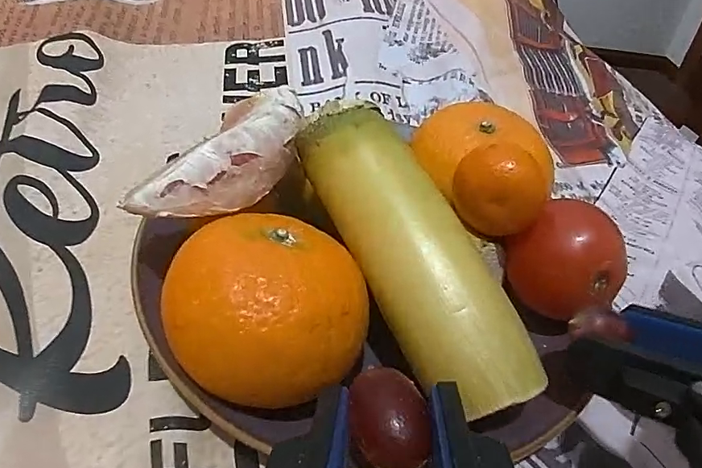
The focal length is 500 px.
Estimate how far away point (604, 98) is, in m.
0.349
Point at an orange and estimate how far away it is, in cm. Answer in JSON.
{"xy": [264, 303], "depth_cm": 12.5}
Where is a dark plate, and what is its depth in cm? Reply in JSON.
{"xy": [533, 423], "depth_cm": 15.3}
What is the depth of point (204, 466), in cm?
14.2
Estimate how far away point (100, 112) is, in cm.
24.1
